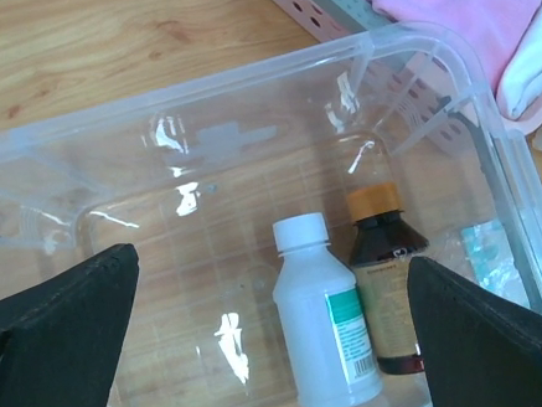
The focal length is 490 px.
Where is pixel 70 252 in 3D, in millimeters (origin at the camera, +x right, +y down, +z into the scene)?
(-122, 30, 294)

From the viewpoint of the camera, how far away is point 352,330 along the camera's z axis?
246 millimetres

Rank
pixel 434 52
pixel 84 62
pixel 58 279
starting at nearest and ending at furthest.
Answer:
pixel 58 279
pixel 434 52
pixel 84 62

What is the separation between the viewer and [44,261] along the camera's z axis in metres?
0.293

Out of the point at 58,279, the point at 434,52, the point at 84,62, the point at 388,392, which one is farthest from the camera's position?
the point at 84,62

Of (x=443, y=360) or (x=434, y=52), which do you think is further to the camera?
(x=434, y=52)

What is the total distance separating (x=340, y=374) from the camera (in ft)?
0.790

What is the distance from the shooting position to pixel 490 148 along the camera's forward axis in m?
0.179

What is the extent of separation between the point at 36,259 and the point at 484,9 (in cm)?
28.3

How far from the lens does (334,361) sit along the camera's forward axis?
242 millimetres

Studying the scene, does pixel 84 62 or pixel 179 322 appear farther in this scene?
pixel 84 62

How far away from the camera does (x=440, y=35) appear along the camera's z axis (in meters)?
0.185

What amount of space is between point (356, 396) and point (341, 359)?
19 millimetres

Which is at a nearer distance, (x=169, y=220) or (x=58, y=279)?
(x=58, y=279)

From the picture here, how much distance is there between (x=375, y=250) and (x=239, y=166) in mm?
99

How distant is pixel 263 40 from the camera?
314 mm

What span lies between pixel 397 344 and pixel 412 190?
99 mm

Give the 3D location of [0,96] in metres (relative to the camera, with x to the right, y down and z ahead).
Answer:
(-0.173, -0.069, 0.308)

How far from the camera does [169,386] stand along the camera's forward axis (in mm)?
283

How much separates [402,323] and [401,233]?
0.151ft

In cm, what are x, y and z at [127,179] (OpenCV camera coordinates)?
(-8.1, -1.4, 27.5)

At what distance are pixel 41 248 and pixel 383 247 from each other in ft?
0.666

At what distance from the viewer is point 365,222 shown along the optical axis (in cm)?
26.3
